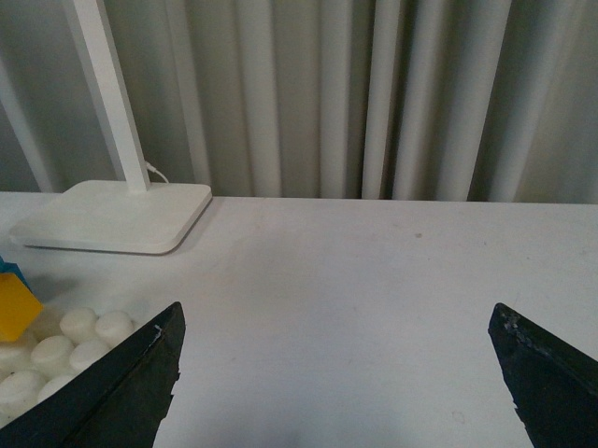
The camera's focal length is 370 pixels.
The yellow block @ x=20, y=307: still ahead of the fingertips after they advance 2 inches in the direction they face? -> yep
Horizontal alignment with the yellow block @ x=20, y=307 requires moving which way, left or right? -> left
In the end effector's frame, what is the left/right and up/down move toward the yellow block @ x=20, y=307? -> 7.7 inches to the left, 3.9 inches down
